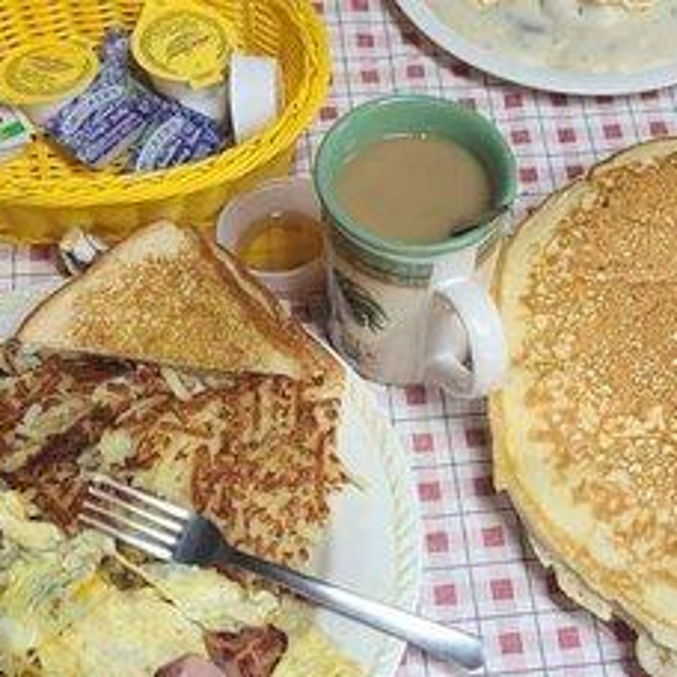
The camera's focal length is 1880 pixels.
Q: What is the real-world size of the metal fork at its longest in m?
A: It's 0.175 m long.
Q: I'm curious how long the slice of toast seen at <176, 310> is. [m]
A: I'd guess 0.131 m.
Q: What's the camera depth reading for the scrambled egg omelette seen at <7, 592> in m?
A: 0.741 m from the camera.
